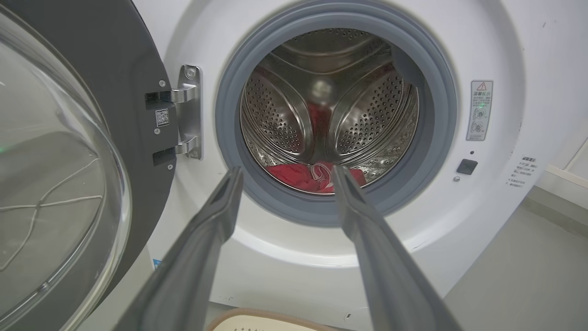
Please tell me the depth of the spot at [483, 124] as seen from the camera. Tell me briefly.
The spot at [483, 124] sits 30.1cm from the camera.

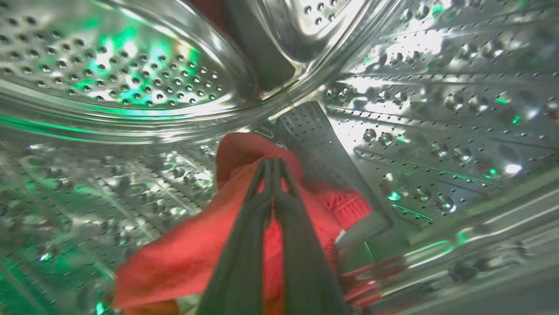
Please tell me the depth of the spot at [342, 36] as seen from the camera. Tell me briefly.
The spot at [342, 36] sits 28.3cm from the camera.

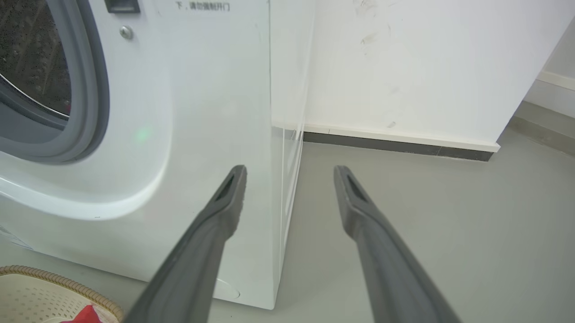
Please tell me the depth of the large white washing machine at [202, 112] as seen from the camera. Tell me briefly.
The large white washing machine at [202, 112] sits 15.4cm from the camera.

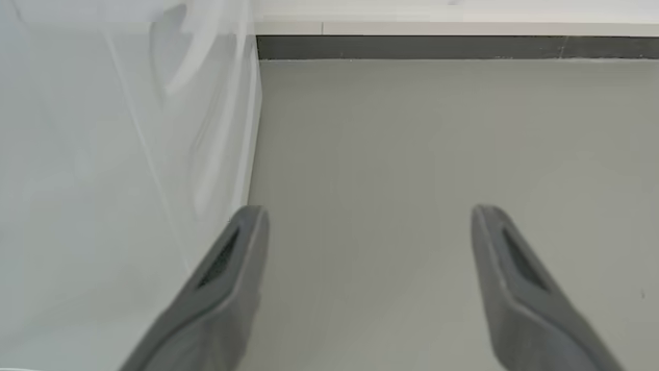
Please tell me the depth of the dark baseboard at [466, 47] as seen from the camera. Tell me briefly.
The dark baseboard at [466, 47] sits 82.8cm from the camera.

